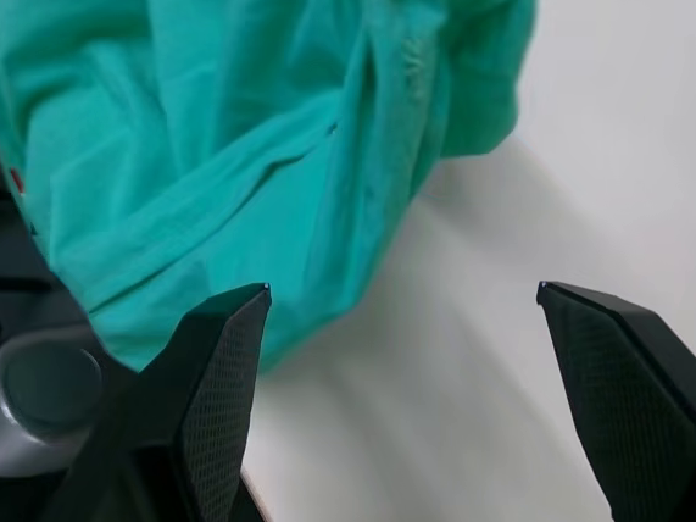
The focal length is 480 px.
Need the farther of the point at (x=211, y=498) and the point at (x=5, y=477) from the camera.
The point at (x=5, y=477).
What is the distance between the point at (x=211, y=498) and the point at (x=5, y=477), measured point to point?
Approximately 33.5 cm.
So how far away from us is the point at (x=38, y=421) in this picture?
Approximately 30.5 cm.
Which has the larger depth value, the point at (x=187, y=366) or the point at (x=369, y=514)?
The point at (x=369, y=514).
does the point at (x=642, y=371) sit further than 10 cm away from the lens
No.
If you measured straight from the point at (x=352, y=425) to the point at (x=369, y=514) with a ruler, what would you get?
Approximately 3.3 cm.
